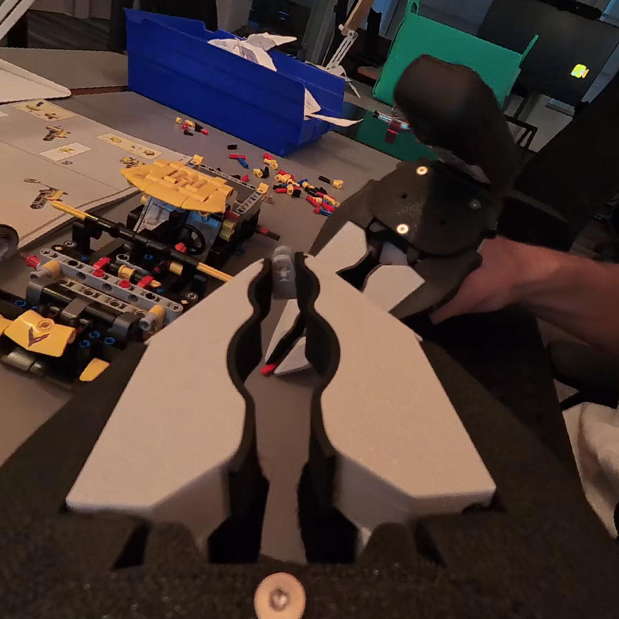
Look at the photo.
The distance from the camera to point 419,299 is 243 millimetres.
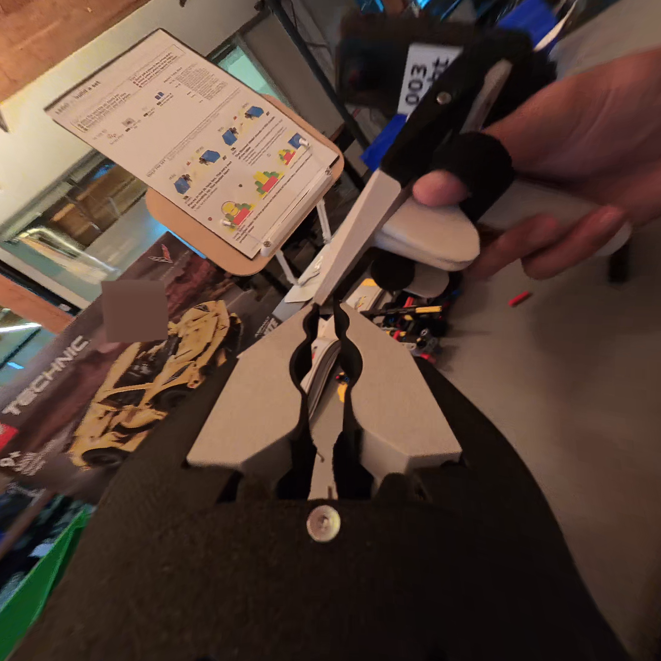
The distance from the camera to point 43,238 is 3146 millimetres.
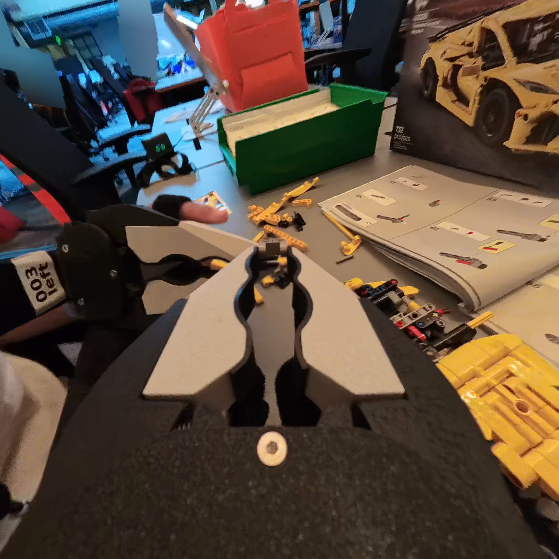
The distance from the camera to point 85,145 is 2617 millimetres.
